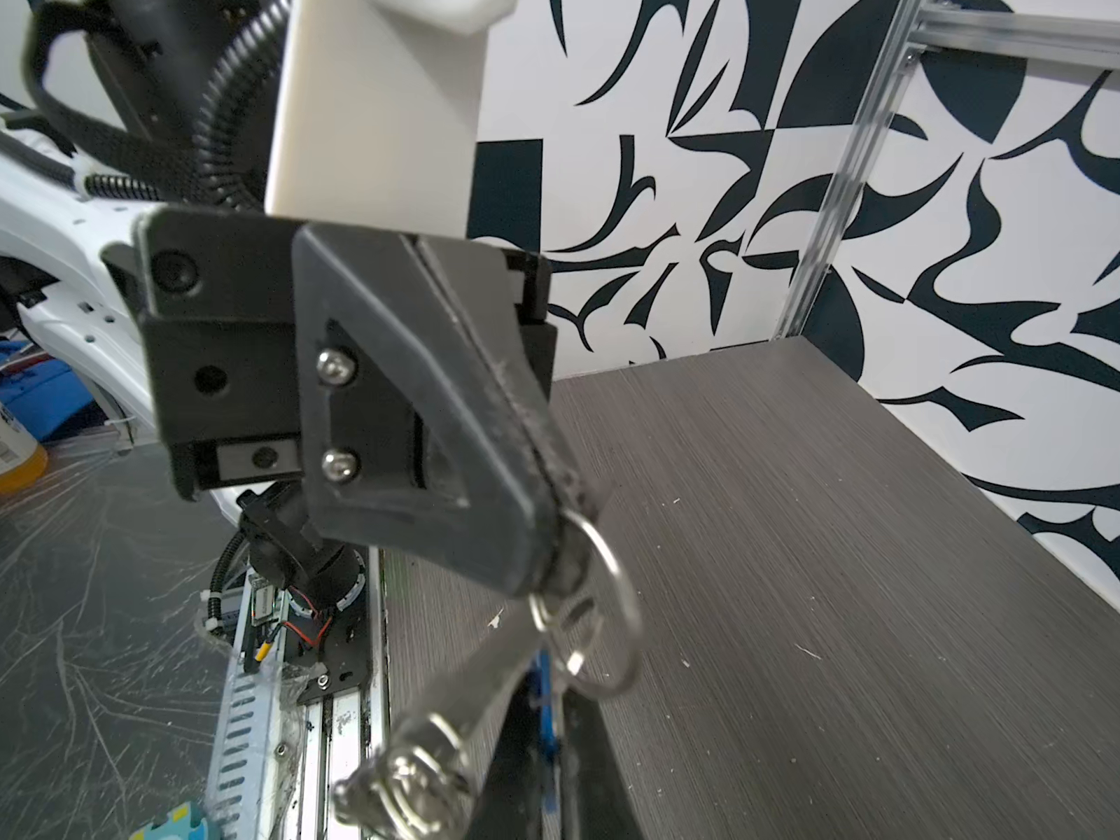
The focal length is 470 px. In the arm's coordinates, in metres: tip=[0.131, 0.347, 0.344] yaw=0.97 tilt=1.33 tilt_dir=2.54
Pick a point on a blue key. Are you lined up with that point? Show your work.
Blue key: pixel (544, 702)
Going straight down, the gripper lands at: (544, 693)
Gap right in the picture ~ 0.000 m
Gap up in the picture ~ -0.006 m
Picture right, in the arm's axes = (cos(yaw), sin(yaw)) = (cos(0.97), sin(0.97)) = (0.565, 0.825)
Picture up, in the arm's axes = (-sin(yaw), cos(yaw)) = (-0.825, 0.565)
Move = gap right * picture right + gap up * picture up = 0.000 * (0.565, 0.825) + (-0.006) * (-0.825, 0.565) = (0.005, -0.003) m
New position = tip + move = (0.131, 0.347) + (0.005, -0.003) = (0.136, 0.344) m
Length of the move = sqrt(0.005**2 + (-0.003)**2) = 0.006 m
Lined up (within 0.02 m)? 0.006 < 0.02, so yes
